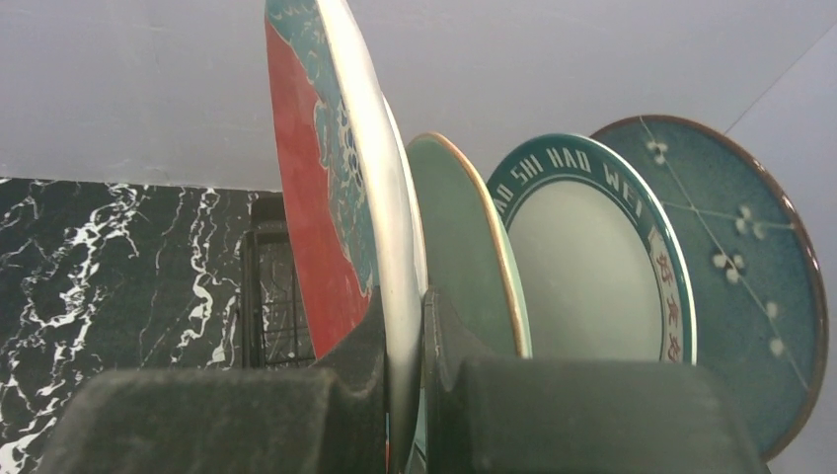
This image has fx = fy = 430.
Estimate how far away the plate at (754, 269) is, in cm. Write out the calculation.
Actual size: about 15.2 cm
Edge pixels: (669, 117), (808, 416)
Apparent size = sqrt((808 - 669)^2 + (416 - 117)^2) = 330 px
Depth = focal length * actual size / apparent size = 430 * 15.2 / 330 = 19.8 cm
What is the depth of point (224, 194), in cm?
61.9
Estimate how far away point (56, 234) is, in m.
0.528
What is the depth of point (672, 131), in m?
0.231
